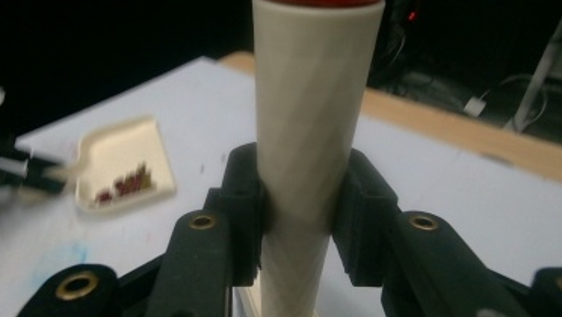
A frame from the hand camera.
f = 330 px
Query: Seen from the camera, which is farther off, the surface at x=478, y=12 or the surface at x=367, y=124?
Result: The surface at x=478, y=12.
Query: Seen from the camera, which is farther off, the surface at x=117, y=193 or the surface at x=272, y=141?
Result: The surface at x=117, y=193.
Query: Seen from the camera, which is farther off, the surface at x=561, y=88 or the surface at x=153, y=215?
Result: The surface at x=561, y=88.
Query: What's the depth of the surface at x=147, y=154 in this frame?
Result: About 43.2 cm.
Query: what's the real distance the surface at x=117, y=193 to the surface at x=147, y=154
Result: About 7.6 cm.
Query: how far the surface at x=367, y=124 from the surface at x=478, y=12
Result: About 144.3 cm.
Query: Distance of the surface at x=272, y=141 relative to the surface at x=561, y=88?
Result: About 180.7 cm.
